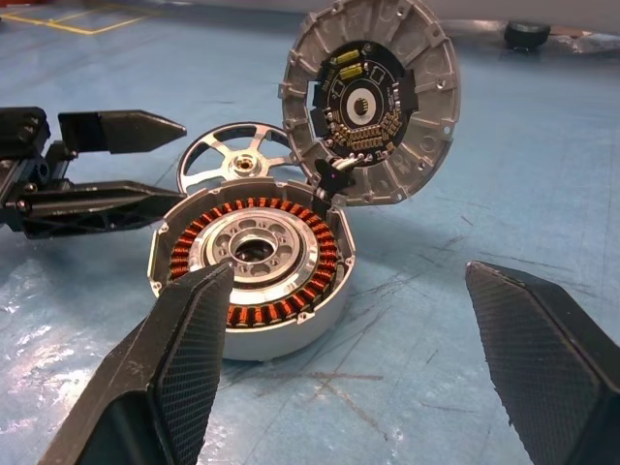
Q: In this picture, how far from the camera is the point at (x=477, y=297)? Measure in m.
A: 0.100 metres
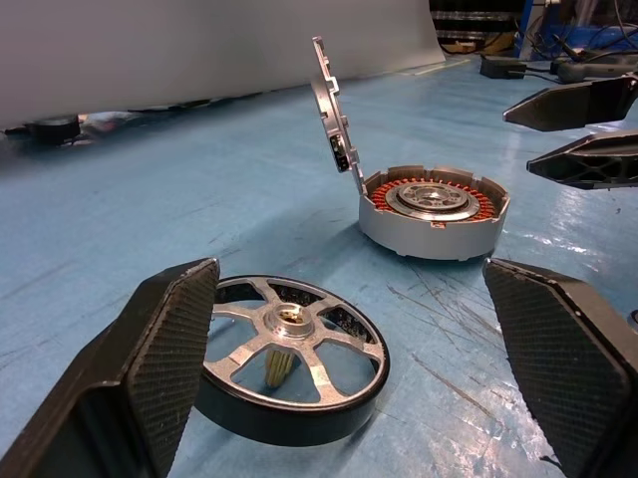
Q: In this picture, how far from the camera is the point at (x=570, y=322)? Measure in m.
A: 0.070 metres
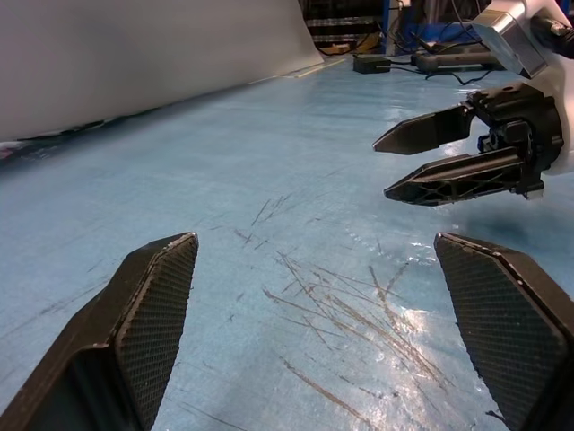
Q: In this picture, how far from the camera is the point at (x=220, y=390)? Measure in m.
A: 0.149 metres
